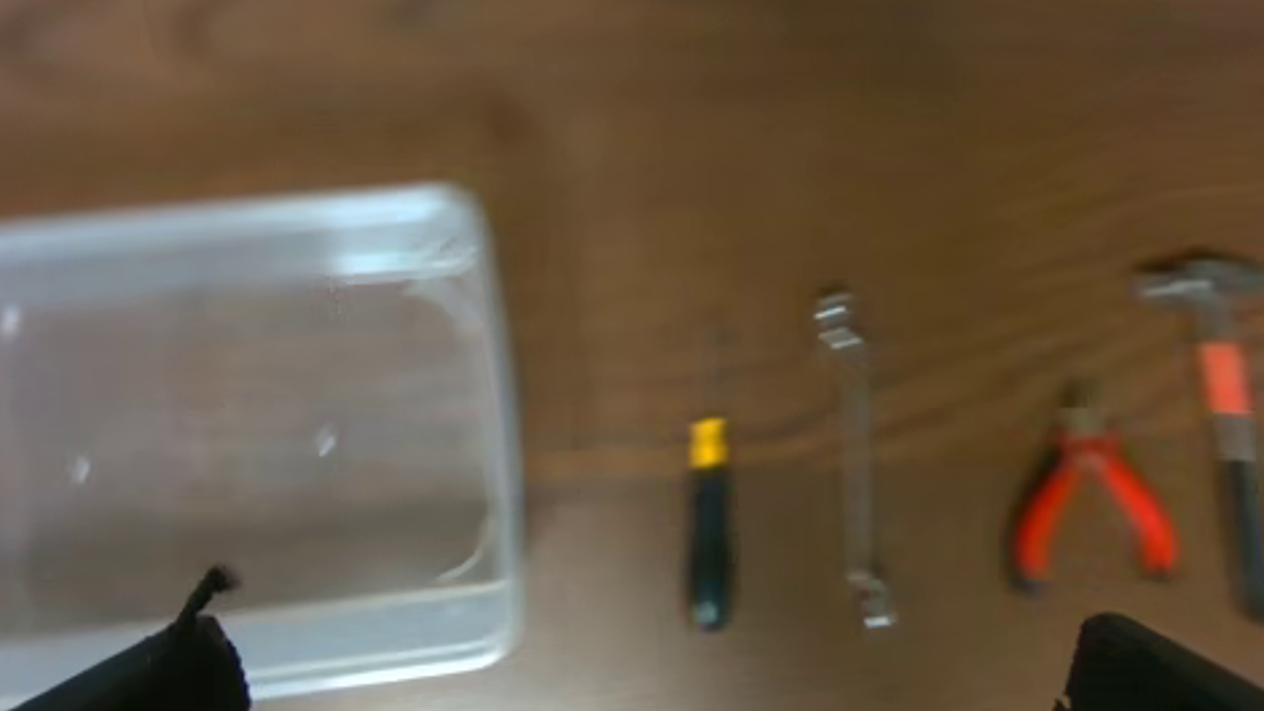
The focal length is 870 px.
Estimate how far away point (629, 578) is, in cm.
42.8
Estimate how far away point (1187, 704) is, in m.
0.076
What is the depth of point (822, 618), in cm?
42.9
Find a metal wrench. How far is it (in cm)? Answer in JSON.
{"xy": [849, 350], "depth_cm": 43.8}
